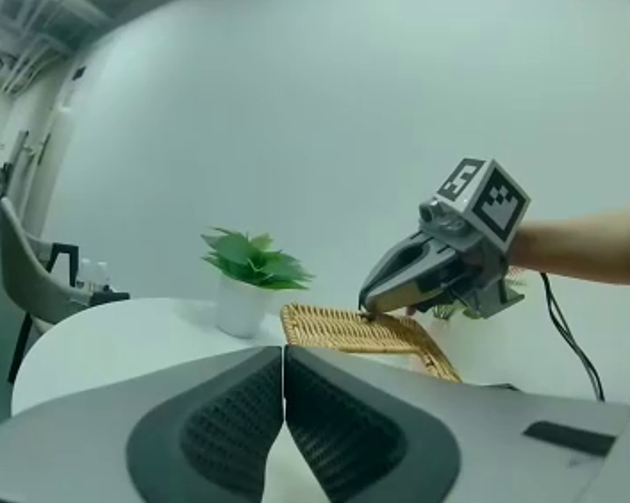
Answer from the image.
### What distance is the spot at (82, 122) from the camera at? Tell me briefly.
The spot at (82, 122) is at a depth of 146.6 centimetres.

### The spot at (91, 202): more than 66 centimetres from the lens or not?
yes

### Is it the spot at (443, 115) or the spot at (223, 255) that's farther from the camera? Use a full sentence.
Measured from the camera, the farther of the spot at (443, 115) and the spot at (223, 255) is the spot at (443, 115).

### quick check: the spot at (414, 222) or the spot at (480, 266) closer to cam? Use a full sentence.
Between the spot at (414, 222) and the spot at (480, 266), the one more in the foreground is the spot at (480, 266).

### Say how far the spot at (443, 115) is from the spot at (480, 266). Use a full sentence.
Taking depth into account, the spot at (443, 115) and the spot at (480, 266) are 56.2 centimetres apart.

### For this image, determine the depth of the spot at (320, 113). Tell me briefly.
The depth of the spot at (320, 113) is 76.0 centimetres.

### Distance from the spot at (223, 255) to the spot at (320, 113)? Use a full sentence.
In the real scene, the spot at (320, 113) and the spot at (223, 255) are separated by 57.6 centimetres, point to point.

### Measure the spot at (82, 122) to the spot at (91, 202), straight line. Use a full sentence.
Taking depth into account, the spot at (82, 122) and the spot at (91, 202) are 88.2 centimetres apart.

